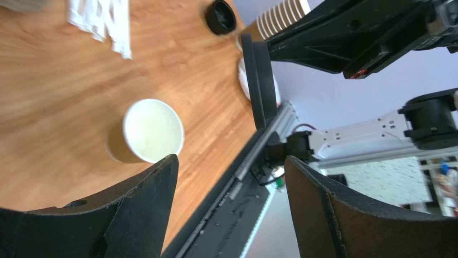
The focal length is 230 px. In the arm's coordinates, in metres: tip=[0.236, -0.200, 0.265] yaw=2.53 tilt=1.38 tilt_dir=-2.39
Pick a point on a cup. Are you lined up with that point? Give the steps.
Cup: pixel (147, 135)
Going straight down, the gripper lands at: (89, 196)
Gap right in the picture ≈ 0.053 m
Gap up in the picture ≈ 0.097 m
Picture right, in the arm's axes = (cos(yaw), sin(yaw)) = (cos(2.53), sin(2.53)) = (-0.819, 0.574)
Picture up, in the arm's axes = (-sin(yaw), cos(yaw)) = (-0.574, -0.819)
Move = gap right · picture right + gap up · picture up = 0.053 · (-0.819, 0.574) + 0.097 · (-0.574, -0.819) = (-0.099, -0.049) m
Target = tip + move = (0.236, -0.200) + (-0.099, -0.049) = (0.137, -0.249) m
Length of the move = √((-0.099)² + (-0.049)²) = 0.110 m
Lined up (within 0.02 m)? 0.110 ≥ 0.02, so no
